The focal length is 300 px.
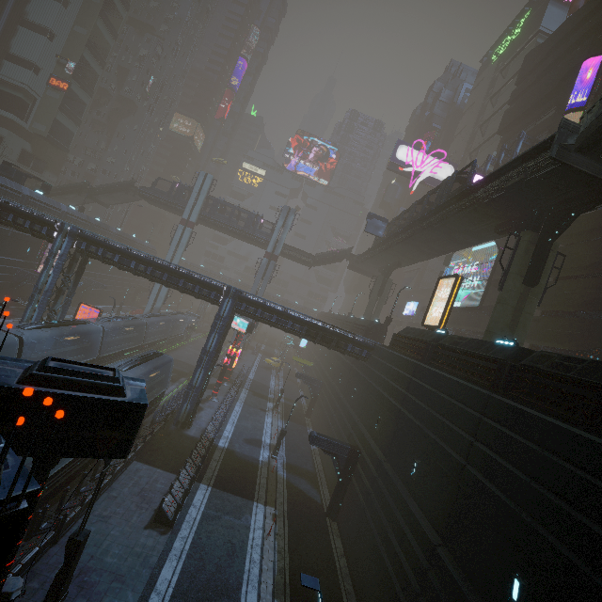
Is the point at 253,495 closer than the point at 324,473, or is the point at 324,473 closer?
the point at 253,495

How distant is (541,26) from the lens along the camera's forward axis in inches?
2010

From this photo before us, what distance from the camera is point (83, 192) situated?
157ft

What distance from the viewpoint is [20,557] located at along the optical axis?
1062 cm

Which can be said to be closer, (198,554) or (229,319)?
(198,554)

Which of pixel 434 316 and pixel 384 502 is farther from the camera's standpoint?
pixel 434 316

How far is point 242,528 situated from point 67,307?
902 inches

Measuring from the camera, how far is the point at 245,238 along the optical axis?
49562 millimetres

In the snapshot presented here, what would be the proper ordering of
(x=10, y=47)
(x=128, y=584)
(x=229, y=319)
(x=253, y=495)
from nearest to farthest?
(x=128, y=584), (x=253, y=495), (x=229, y=319), (x=10, y=47)

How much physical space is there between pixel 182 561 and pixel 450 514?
11.6m

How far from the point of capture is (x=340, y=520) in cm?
1995

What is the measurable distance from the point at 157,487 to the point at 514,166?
87.9 ft

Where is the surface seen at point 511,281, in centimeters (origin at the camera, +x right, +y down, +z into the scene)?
(1192, -109, 1706)

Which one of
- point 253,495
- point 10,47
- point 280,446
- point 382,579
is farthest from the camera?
point 10,47

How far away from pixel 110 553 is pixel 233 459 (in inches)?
420

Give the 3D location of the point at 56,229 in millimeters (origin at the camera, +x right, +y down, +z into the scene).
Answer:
(-19196, -5659, 23672)

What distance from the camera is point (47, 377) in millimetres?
5410

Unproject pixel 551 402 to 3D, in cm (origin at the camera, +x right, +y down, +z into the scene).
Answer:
(801, 323, 962)

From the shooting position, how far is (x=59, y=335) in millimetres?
23266

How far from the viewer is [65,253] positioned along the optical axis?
2361cm

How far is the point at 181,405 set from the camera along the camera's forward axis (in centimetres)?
2412

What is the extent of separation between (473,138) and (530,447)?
68.7 meters

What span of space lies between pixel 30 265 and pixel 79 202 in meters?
19.1
